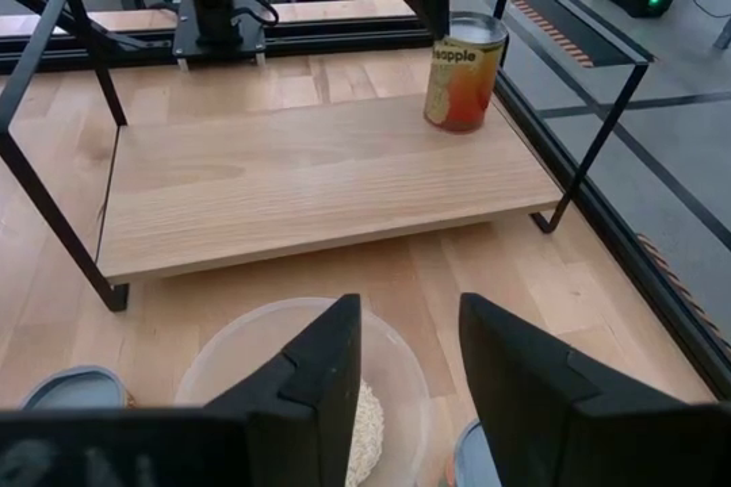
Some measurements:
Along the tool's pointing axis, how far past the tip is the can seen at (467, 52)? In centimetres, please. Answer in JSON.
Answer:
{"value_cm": 34.0}
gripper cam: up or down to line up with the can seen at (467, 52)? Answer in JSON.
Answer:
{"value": "up"}
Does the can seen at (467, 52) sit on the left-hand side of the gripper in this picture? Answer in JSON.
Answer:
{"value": false}
